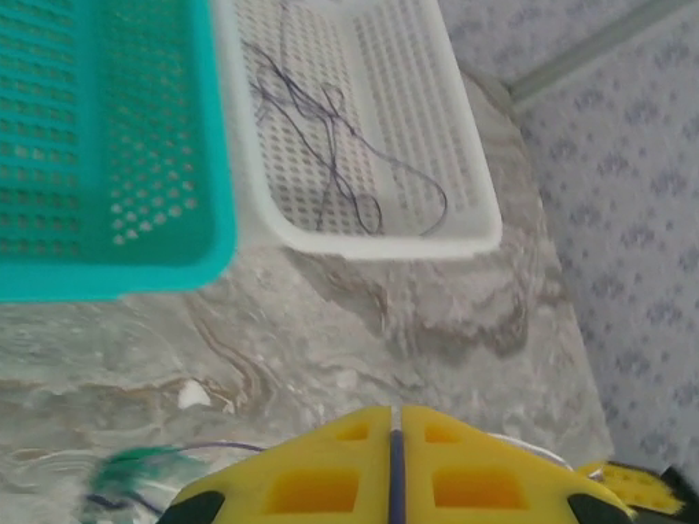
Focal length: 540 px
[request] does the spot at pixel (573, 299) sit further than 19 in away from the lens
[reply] yes
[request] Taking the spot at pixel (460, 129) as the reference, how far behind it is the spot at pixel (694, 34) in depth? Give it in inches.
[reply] 7.8
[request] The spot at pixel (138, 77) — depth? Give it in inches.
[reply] 13.7
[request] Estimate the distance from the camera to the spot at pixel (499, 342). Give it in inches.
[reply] 24.0
